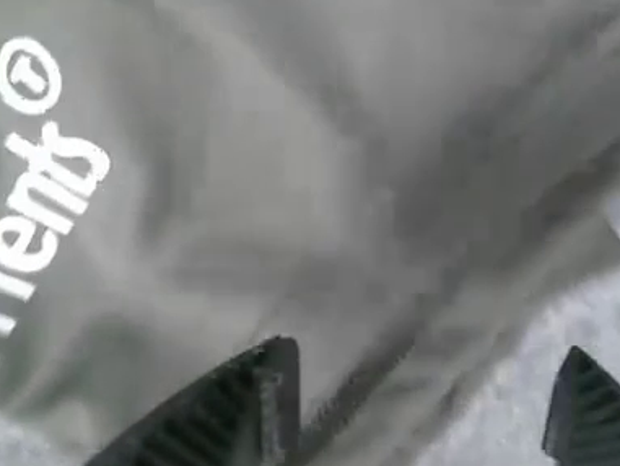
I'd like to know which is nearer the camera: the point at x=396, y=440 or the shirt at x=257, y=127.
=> the shirt at x=257, y=127
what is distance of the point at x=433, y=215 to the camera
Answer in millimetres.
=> about 162 millimetres
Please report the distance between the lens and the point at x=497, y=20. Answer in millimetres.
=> about 141 millimetres
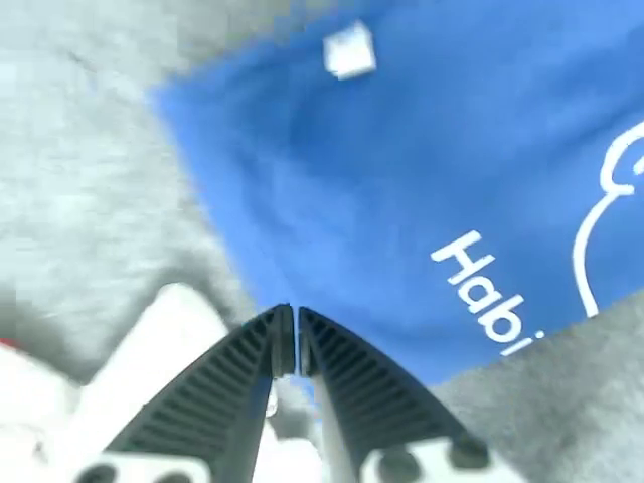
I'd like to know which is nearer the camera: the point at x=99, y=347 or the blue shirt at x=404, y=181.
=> the blue shirt at x=404, y=181
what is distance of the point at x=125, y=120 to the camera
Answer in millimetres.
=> about 187 millimetres
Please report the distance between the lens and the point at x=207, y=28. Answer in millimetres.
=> about 174 millimetres
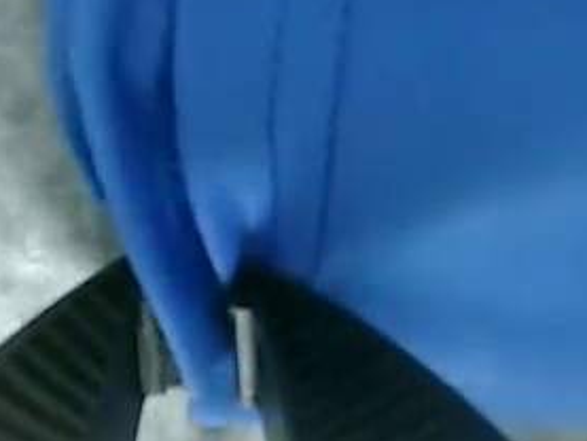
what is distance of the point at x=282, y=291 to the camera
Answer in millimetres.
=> about 116 millimetres
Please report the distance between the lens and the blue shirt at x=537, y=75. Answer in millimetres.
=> about 106 millimetres
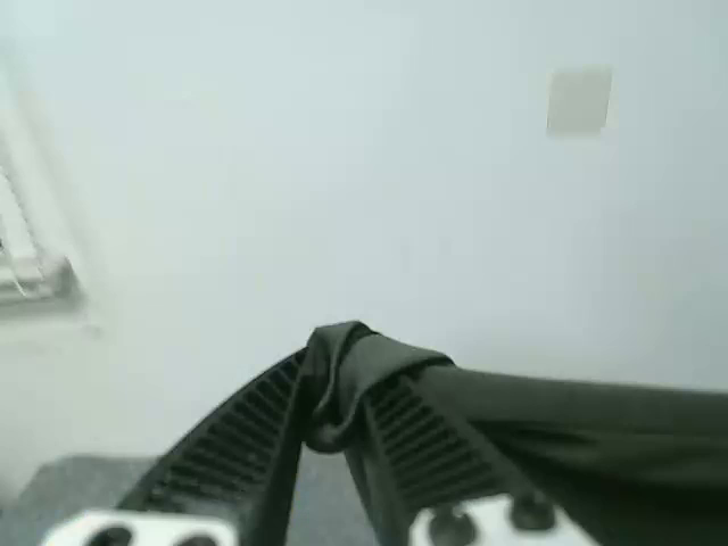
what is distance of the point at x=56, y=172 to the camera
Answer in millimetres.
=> about 523 millimetres
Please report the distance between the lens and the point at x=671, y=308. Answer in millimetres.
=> about 598 millimetres
